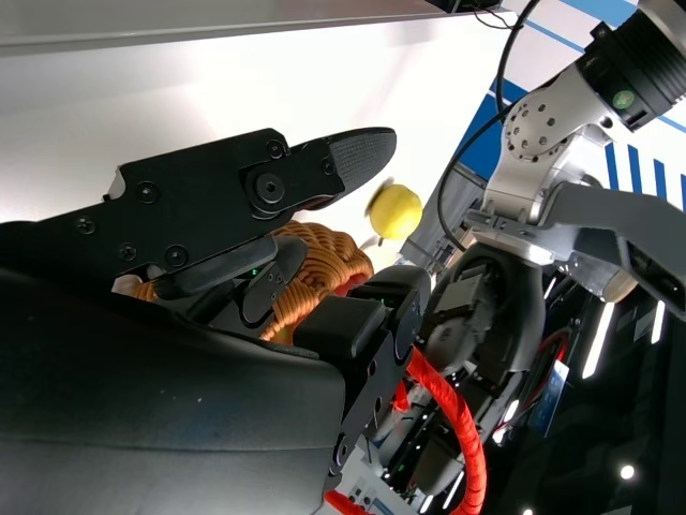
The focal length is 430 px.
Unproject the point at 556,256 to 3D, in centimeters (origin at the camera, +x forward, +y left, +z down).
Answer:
(29.7, -14.9, -0.3)

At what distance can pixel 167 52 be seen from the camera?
0.581 feet

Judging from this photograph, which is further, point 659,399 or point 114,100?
point 659,399

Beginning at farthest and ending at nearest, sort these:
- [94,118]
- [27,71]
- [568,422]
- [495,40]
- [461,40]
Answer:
[568,422] > [495,40] > [461,40] > [94,118] > [27,71]

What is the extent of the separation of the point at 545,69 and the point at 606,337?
461.4cm

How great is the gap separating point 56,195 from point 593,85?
318mm

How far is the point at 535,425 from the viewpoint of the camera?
14.453 ft

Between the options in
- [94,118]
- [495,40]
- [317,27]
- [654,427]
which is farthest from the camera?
[654,427]

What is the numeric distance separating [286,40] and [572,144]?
20.2cm

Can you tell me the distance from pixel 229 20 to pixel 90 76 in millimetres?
86

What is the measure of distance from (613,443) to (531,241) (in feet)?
14.045

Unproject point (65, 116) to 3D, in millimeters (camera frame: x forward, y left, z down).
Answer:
(158, 106, -55)

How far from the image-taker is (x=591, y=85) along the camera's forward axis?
0.280m

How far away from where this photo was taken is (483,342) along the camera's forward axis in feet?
0.993

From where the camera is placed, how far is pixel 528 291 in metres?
0.297

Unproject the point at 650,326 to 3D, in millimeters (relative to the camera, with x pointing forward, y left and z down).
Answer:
(4219, -3069, 667)

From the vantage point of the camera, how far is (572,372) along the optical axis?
15.356 feet

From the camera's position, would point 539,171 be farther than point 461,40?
No

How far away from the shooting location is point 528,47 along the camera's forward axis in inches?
39.76

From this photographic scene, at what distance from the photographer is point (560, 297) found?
5.580 m

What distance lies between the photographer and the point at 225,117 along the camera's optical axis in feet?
0.756

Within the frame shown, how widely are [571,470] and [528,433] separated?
2.750 ft

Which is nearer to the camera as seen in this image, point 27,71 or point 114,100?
point 27,71
